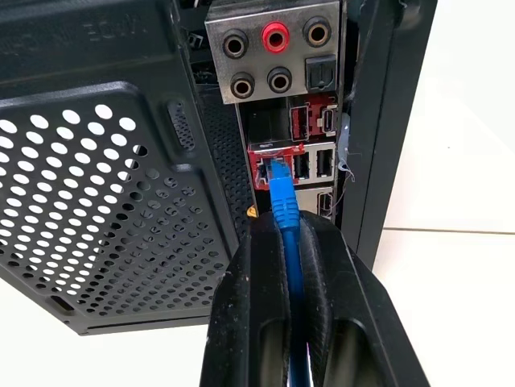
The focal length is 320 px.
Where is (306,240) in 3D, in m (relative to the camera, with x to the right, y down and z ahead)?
(0.013, 0.011, 0.076)

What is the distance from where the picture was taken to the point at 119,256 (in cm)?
15.6

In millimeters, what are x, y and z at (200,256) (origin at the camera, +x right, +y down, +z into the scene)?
(-27, 32, 160)

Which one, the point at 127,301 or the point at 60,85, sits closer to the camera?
the point at 60,85

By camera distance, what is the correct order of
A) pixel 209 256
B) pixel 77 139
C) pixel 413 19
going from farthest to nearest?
pixel 209 256, pixel 77 139, pixel 413 19

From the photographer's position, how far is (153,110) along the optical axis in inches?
4.14

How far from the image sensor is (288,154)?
4.82 inches

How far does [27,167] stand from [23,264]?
2.46 inches

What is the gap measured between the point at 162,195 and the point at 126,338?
5.18 inches

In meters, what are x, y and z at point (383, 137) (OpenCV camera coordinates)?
(0.047, -0.020, 0.113)

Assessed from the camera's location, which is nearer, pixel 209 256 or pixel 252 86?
pixel 252 86

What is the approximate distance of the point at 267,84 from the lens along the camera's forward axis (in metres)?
0.104

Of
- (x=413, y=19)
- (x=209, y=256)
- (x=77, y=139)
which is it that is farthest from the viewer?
(x=209, y=256)

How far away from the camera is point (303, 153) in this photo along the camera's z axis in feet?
0.402

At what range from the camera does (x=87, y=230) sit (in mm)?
140

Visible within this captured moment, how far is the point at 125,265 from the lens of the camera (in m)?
0.161

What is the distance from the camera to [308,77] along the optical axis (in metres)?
0.101

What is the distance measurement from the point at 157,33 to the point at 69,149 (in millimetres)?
53

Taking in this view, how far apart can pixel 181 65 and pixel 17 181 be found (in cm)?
7.8

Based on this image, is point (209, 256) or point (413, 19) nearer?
point (413, 19)

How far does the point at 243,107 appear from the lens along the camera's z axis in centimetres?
12.1

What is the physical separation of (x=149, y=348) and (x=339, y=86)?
0.631ft

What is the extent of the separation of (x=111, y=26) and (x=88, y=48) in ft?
0.033
